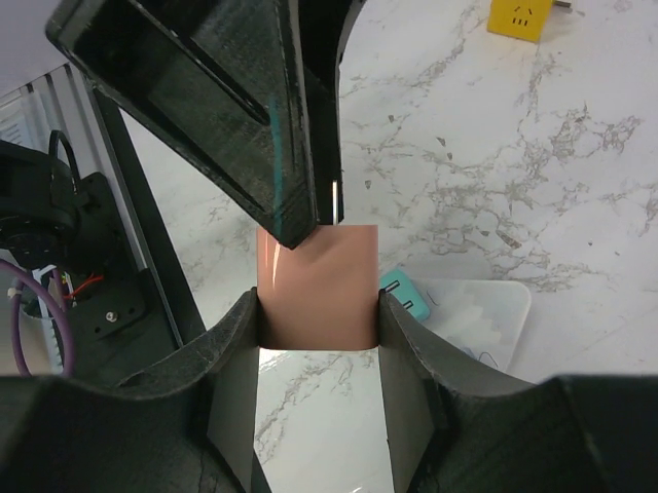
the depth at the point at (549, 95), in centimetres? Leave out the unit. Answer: 42.4
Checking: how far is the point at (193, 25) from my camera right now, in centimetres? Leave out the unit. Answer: 11.0
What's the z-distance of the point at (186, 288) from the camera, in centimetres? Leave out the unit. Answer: 42.1
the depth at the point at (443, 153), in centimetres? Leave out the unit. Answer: 42.1
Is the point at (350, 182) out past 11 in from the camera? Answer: Yes.
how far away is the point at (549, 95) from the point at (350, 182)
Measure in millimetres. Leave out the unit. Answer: 232
